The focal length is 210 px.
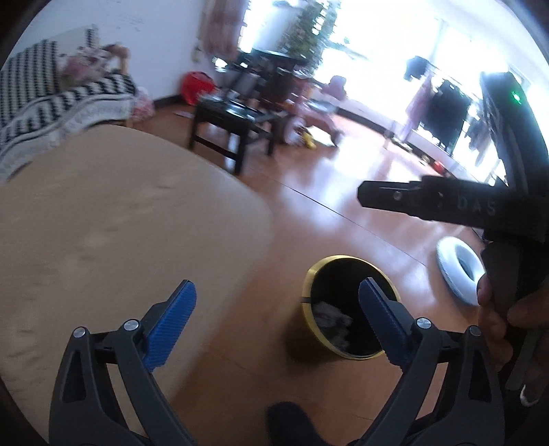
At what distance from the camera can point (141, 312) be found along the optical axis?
0.129 meters

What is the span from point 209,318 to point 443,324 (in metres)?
1.056

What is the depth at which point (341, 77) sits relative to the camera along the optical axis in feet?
4.401

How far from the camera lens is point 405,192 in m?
0.111

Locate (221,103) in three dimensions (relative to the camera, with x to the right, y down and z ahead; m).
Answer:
(-0.306, -0.677, 1.043)

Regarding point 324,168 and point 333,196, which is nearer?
point 333,196

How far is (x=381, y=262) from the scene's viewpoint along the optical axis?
844 mm

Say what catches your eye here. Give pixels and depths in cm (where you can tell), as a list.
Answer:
- light wooden table [103, 223]: 17.1 cm
- white ring [460, 271]

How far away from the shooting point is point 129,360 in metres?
0.045

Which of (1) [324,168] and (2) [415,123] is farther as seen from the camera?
(2) [415,123]

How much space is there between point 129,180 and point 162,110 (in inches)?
72.63

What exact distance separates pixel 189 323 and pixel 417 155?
3.261m

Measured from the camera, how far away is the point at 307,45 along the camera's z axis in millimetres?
1664

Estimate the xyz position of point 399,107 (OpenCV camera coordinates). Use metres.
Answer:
(1.601, -1.491, 2.091)

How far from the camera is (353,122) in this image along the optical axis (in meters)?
2.587

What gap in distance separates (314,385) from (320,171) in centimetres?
113.9

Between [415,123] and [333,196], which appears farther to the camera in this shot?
[415,123]

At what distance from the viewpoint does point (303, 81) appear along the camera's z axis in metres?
1.129
